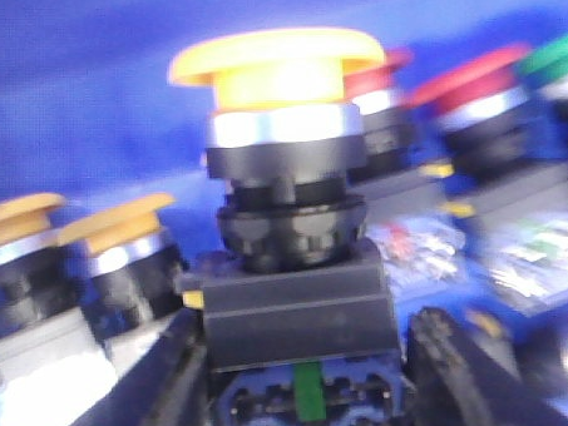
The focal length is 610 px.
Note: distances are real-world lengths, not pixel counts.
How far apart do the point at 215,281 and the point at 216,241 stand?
128mm

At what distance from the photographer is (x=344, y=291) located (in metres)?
0.103

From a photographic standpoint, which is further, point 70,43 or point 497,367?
point 70,43

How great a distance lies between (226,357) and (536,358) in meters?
0.147

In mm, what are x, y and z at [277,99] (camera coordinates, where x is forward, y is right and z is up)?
(102, -1, 19)

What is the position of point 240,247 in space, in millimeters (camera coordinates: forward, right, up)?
(107, -8, -6)

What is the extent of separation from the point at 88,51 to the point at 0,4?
4.0 centimetres

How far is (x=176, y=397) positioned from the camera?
0.087 metres

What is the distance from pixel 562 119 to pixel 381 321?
137 mm

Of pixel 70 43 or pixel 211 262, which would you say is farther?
pixel 70 43

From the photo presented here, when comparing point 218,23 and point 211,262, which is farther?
point 218,23

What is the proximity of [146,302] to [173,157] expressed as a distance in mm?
58

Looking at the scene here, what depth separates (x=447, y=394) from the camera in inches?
3.51

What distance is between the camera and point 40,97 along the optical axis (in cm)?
23.1

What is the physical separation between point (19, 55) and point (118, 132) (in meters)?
0.046

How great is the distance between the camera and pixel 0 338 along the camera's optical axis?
0.216 m

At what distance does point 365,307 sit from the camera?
10.3 centimetres

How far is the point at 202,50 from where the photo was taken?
10.1 centimetres

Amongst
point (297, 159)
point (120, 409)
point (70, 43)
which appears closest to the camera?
point (120, 409)

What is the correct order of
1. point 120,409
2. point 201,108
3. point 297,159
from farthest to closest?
point 201,108 → point 297,159 → point 120,409

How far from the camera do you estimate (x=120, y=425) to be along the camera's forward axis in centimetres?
7.5

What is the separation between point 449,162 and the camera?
0.216 meters

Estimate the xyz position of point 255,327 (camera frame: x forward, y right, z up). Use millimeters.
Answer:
(103, -5, -19)
